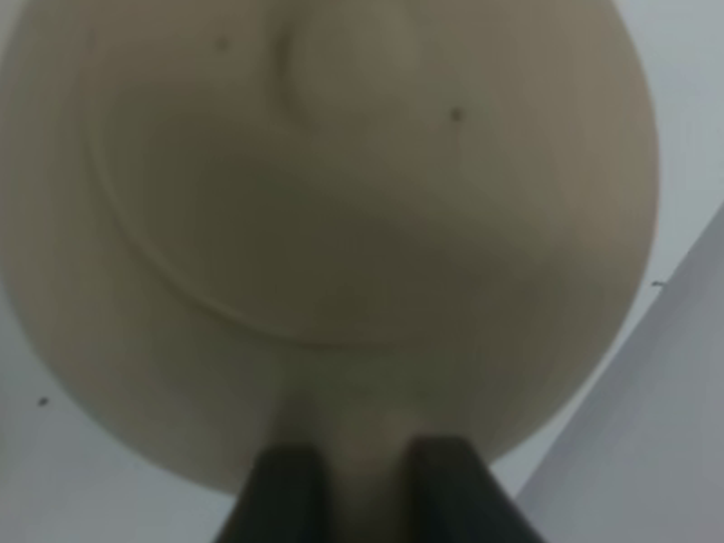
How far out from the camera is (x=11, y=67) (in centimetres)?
21.5

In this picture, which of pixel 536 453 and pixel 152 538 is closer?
pixel 152 538

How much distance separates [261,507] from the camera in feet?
0.329

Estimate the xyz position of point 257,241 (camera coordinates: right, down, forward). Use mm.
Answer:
(-17, -5, 177)

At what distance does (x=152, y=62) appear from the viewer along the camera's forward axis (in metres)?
0.178

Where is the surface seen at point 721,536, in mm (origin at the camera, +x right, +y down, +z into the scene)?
(154, 113, 493)

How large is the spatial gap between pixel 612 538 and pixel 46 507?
0.954 feet

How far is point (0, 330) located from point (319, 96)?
0.402 ft

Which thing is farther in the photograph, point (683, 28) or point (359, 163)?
point (683, 28)

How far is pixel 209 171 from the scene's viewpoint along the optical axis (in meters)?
0.177

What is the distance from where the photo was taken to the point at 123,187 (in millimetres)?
177

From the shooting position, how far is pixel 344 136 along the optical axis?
182mm

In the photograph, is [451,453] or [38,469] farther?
[38,469]

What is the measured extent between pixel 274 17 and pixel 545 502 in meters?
0.398

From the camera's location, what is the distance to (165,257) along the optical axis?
0.581ft

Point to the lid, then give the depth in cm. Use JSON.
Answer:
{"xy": [259, 190], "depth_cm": 17.8}

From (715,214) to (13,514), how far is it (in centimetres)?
32.6

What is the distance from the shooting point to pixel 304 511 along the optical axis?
3.91 inches
